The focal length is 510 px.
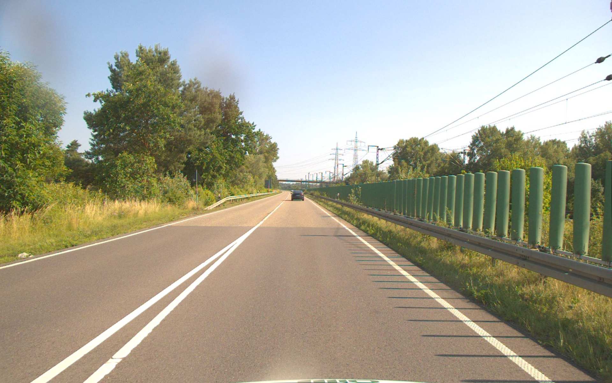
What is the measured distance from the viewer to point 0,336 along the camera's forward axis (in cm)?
534

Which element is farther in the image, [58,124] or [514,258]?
[58,124]

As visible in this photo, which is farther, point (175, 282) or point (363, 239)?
point (363, 239)

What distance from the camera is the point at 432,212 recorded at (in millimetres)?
14898

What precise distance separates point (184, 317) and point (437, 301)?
11.4ft

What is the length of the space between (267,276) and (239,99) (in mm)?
53745

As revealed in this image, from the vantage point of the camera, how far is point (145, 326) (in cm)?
581

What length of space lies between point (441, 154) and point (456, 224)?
226ft

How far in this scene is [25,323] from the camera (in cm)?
587

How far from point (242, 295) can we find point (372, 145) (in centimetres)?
7185

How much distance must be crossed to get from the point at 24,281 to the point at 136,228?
1234 centimetres

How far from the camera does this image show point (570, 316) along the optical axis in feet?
19.7

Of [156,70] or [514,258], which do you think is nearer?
[514,258]

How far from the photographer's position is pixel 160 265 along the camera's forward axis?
1029 cm

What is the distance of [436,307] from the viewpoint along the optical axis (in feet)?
22.8

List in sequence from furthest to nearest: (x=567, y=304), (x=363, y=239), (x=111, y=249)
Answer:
(x=363, y=239) → (x=111, y=249) → (x=567, y=304)

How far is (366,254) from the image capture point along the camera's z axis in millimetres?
12564

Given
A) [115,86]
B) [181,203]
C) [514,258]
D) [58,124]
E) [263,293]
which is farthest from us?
[181,203]

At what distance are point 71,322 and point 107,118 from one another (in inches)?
1093

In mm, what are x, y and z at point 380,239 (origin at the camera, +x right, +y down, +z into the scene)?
(2165, 1531, 16100)

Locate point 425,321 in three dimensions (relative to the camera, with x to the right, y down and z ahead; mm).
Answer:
(1373, 1527, 6181)

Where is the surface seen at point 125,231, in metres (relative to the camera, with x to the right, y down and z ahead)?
(-6.53, 1.45, 18.11)

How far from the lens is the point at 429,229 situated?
44.9 feet
